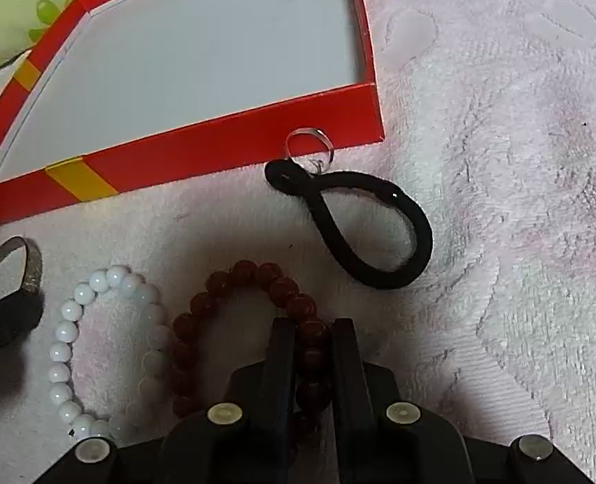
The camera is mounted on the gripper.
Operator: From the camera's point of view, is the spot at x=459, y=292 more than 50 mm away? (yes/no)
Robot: Yes
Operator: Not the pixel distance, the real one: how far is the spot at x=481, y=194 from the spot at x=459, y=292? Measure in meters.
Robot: 0.039 m
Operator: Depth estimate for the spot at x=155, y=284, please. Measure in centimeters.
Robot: 16.1 cm
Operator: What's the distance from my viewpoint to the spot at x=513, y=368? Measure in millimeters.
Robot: 111 mm
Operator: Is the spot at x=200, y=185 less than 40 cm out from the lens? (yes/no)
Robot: Yes
